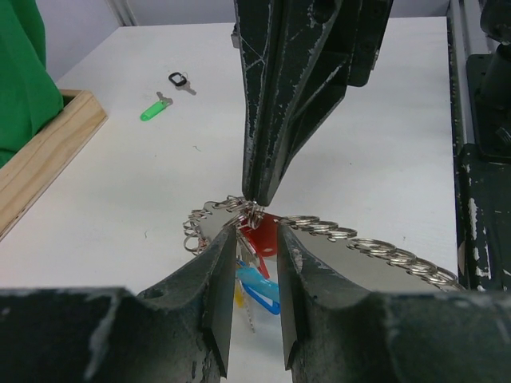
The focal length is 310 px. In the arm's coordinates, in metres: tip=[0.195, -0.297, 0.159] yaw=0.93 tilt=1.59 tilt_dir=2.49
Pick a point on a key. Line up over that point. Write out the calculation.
Key: at (181, 83)
Spot straight below the gripper: (291, 326)
Error right in the image ~ -0.153 m
Error up in the image ~ 0.399 m
Image right, in the arm's axes = (cos(yaw), sin(yaw)) = (cos(0.93), sin(0.93)) = (0.598, 0.802)
Image up, in the arm's axes = (-sin(yaw), cos(yaw)) = (-0.802, 0.598)
Move = error right * image right + error up * image up = -0.153 * (0.598, 0.802) + 0.399 * (-0.802, 0.598) = (-0.411, 0.116) m
Goal = tip + move = (0.195, -0.297) + (-0.411, 0.116) = (-0.216, -0.181) m
Distance to move = sqrt((-0.411)**2 + 0.116**2) = 0.427 m
Lined up already (within 0.02 m)? 0.427 >= 0.02, so no
